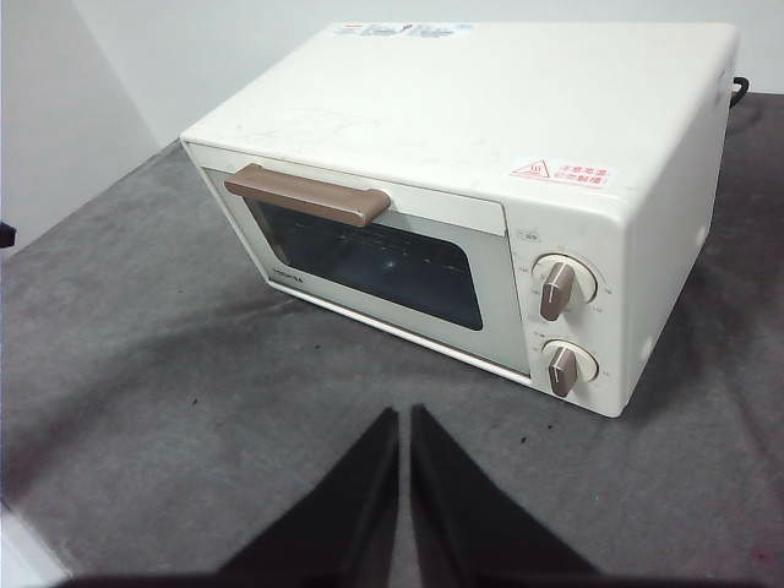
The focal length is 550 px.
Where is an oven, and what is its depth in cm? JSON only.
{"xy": [490, 197], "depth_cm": 29.4}
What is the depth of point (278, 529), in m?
0.076
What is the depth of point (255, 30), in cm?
90.2
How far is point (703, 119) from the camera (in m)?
0.322
